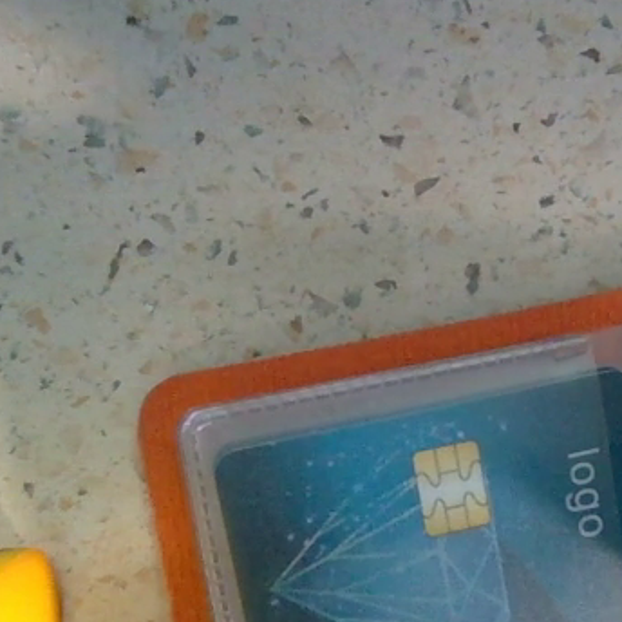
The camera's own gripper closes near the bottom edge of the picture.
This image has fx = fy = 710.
1. Could you tell me the side and height adjustment to line the gripper up with the orange folding card holder at [185, 393]?
A) left by 1.1 inches, down by 0.9 inches B) right by 1.1 inches, down by 0.9 inches C) left by 1.1 inches, up by 0.9 inches D) right by 1.1 inches, up by 0.9 inches
C) left by 1.1 inches, up by 0.9 inches
2. how far in front of the tool tip is the orange folding card holder at [185, 393], along the approach
0.5 inches
3. gripper axis vs the teal credit card at [449, 577]: inside 0.78 inches?
A) No B) Yes
B) Yes
